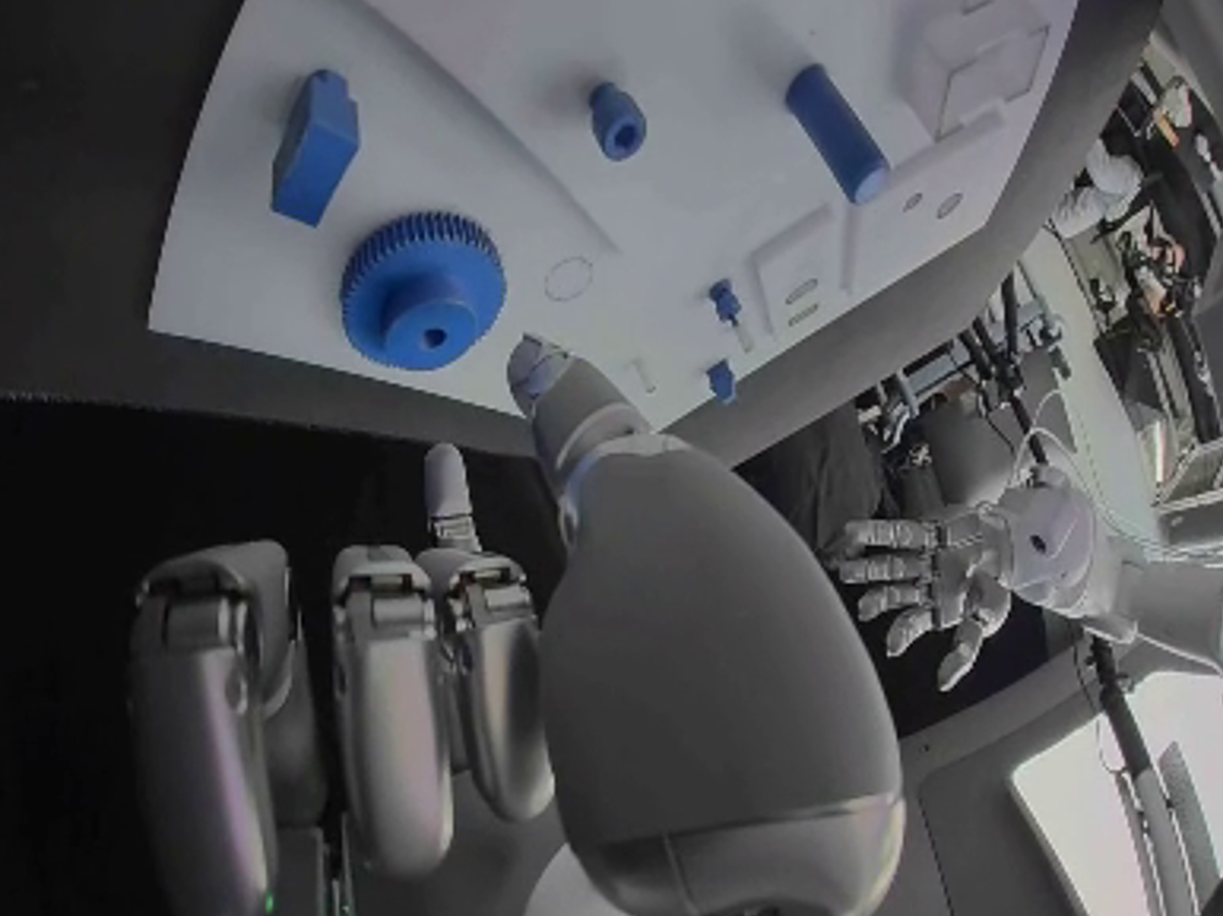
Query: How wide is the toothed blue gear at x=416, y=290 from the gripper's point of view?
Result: About 5.5 cm
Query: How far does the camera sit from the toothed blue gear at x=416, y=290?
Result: About 12.5 cm
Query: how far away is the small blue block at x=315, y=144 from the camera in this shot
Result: About 6.6 cm
